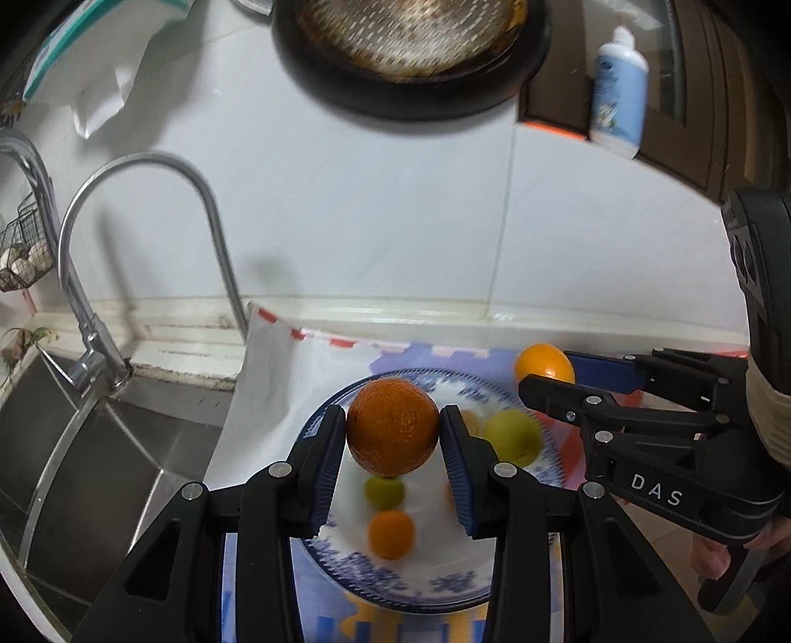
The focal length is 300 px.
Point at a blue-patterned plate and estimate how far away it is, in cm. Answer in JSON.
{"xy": [446, 574], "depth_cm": 15.2}
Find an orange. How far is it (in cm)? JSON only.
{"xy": [391, 418], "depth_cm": 10.9}
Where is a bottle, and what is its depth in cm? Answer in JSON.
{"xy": [613, 132], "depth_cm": 18.9}
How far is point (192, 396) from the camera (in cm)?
29.6
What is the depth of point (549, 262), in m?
0.28
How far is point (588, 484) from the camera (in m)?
0.07
